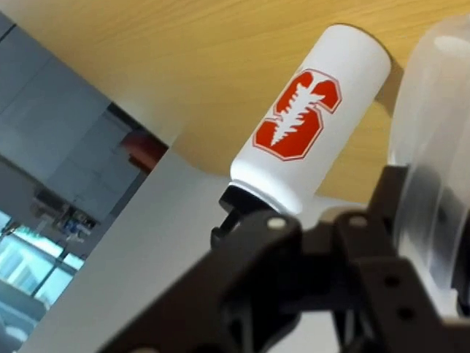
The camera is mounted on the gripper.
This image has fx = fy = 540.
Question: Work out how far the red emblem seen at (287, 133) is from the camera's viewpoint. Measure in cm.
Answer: 52.8

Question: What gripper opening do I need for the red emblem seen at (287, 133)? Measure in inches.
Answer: 2.3

